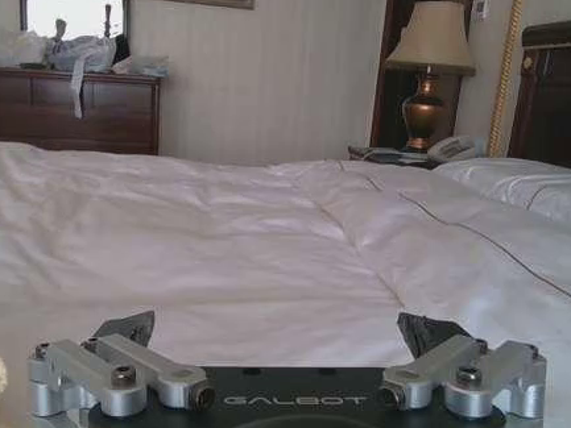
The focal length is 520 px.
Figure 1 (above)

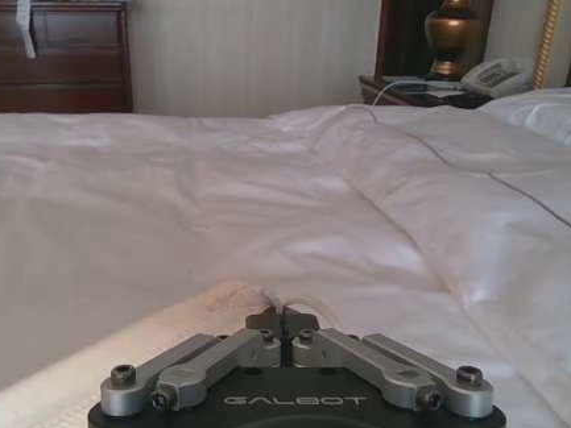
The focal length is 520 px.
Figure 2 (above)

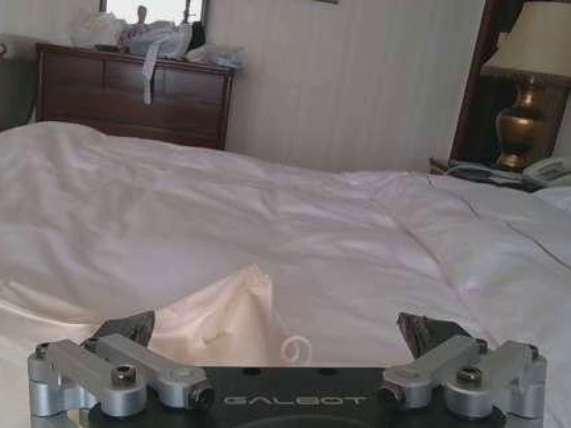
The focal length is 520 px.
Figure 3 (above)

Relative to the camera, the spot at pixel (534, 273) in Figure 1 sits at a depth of 0.745m.
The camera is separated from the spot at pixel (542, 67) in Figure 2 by 1.975m.
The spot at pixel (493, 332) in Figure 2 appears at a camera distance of 0.508m.
